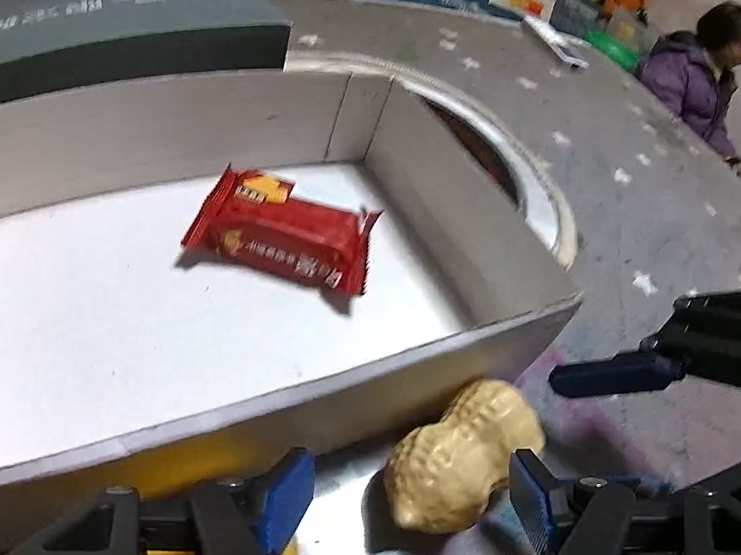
[request] Would the beige peanut-shaped toy have a bigger row number than the red snack packet located at (252, 219) in an image array where row 0 is the top?
[reply] yes
[request] Switching this landscape shot to portrait by rotating it 90 degrees to the right, is the beige peanut-shaped toy above or below the red snack packet located at (252, 219)?
[reply] below
[request] If something is placed just right of the red snack packet located at (252, 219) in the picture, is it on the side of the red snack packet located at (252, 219) that faces the beige peanut-shaped toy?
[reply] yes
